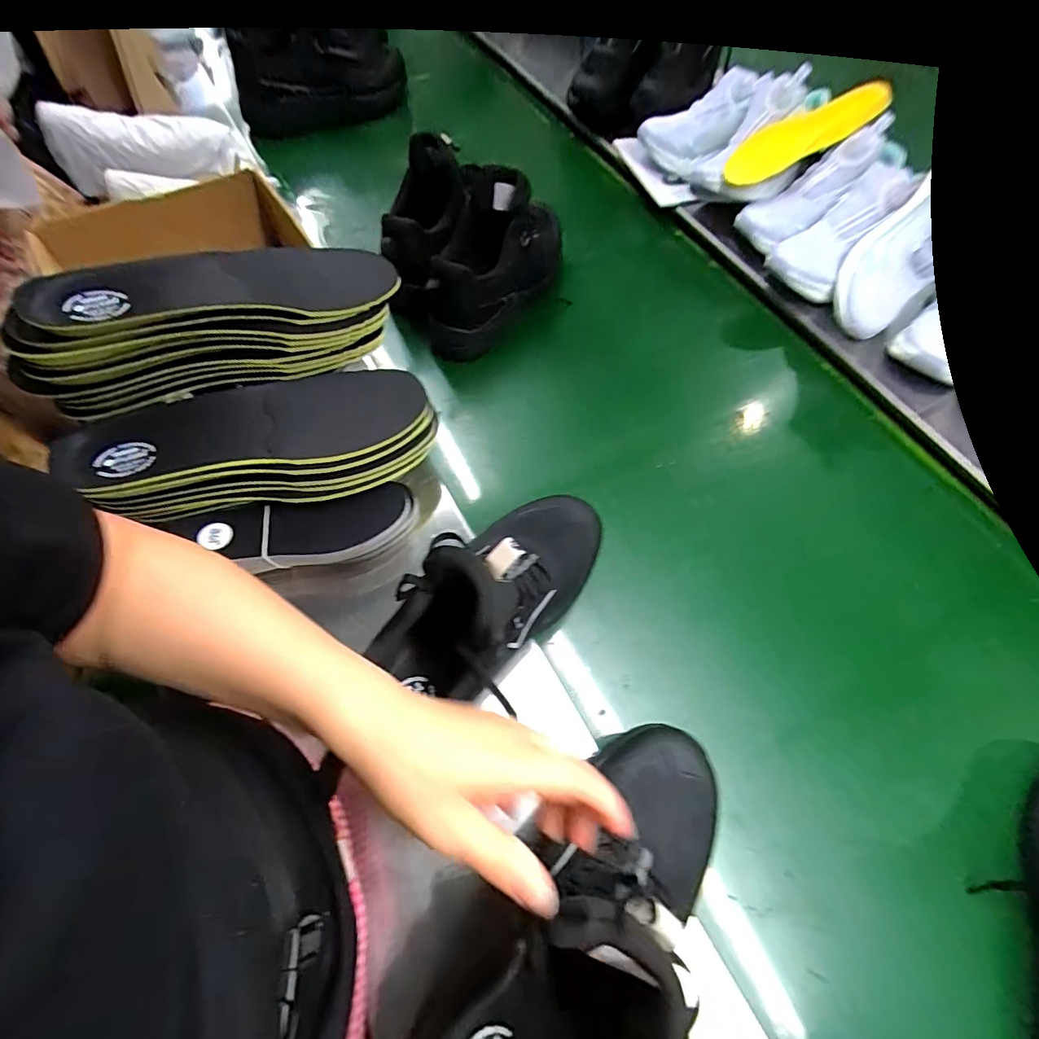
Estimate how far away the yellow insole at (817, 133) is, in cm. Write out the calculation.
Opposite edges: (722, 176), (891, 88)
Physical size ≈ 25.5 cm
Size in pixels = √((891 − 722)² + (176 − 88)²) = 191 px
Focal length ≈ 480 px
Distance = focal length × physical size / size in pixels = 480 × 25.5 / 191 = 64.1 cm
